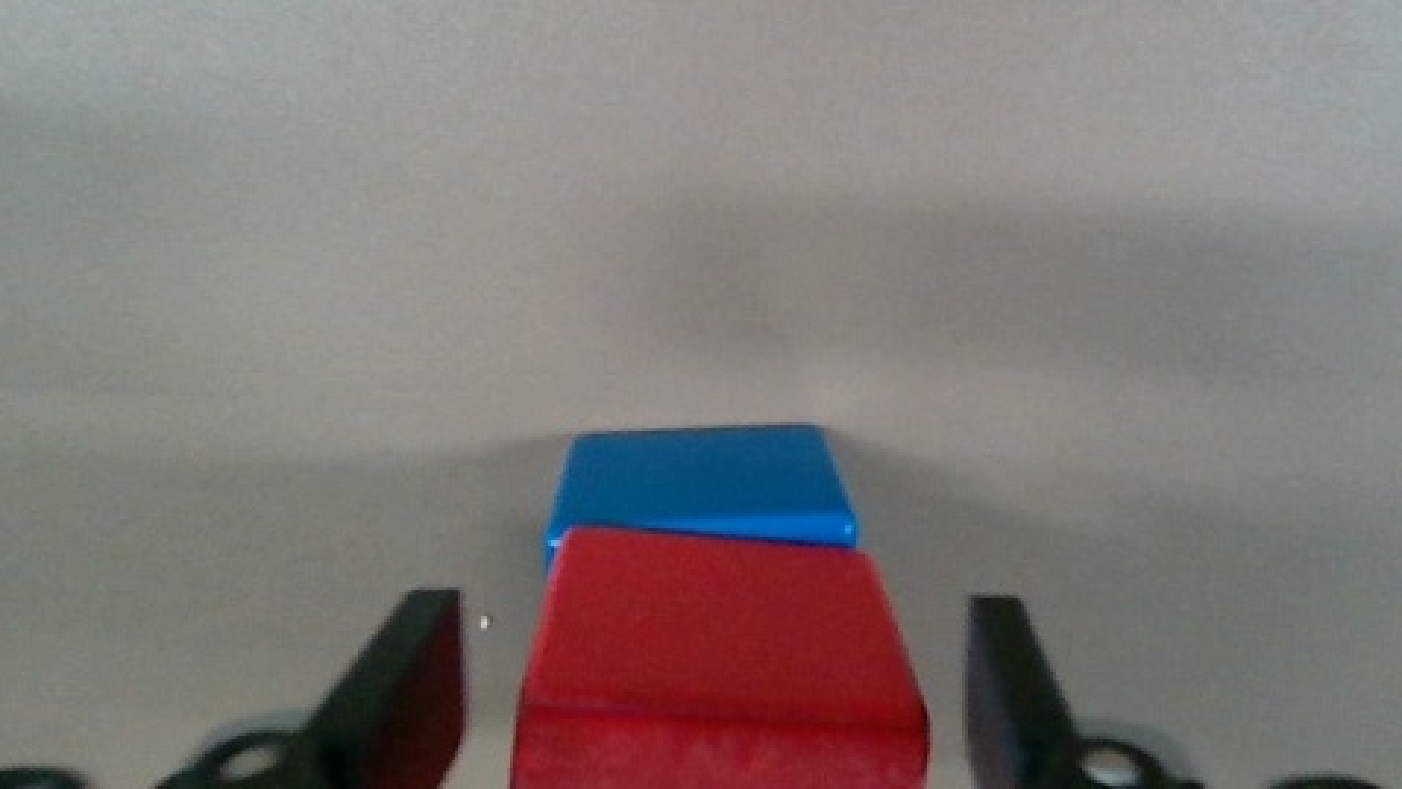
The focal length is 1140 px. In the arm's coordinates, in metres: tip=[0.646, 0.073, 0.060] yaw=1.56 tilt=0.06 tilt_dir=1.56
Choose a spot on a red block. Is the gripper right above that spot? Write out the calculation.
Red block: at (722, 725)
Where the gripper would land: (724, 646)
Error right in the picture ~ 0.000 m
Error up in the picture ~ 0.005 m (measured parallel to the ground, though from here the point appears below the landing spot)
Picture right, in the arm's axes = (cos(yaw), sin(yaw)) = (cos(1.56), sin(1.56)) = (0.011, 1.000)
Picture up, in the arm's axes = (-sin(yaw), cos(yaw)) = (-1.000, 0.011)
Move = error right * picture right + error up * picture up = 0.000 * (0.011, 1.000) + 0.005 * (-1.000, 0.011) = (-0.005, 0.000) m
Goal = tip + move = (0.646, 0.073) + (-0.005, 0.000) = (0.641, 0.073) m
Length of the move = sqrt((-0.005)**2 + 0.000**2) = 0.005 m
Lined up (within 0.02 m)? 0.005 < 0.02, so yes
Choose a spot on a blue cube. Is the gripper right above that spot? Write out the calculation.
Blue cube: at (764, 479)
Where the gripper would land: (724, 646)
Error right in the picture ~ 0.008 m
Error up in the picture ~ 0.012 m
Picture right, in the arm's axes = (cos(yaw), sin(yaw)) = (cos(1.56), sin(1.56)) = (0.011, 1.000)
Picture up, in the arm's axes = (-sin(yaw), cos(yaw)) = (-1.000, 0.011)
Move = error right * picture right + error up * picture up = 0.008 * (0.011, 1.000) + 0.012 * (-1.000, 0.011) = (-0.012, 0.008) m
Goal = tip + move = (0.646, 0.073) + (-0.012, 0.008) = (0.634, 0.081) m
Length of the move = sqrt((-0.012)**2 + 0.008**2) = 0.014 m
Lined up (within 0.02 m)? 0.014 < 0.02, so yes
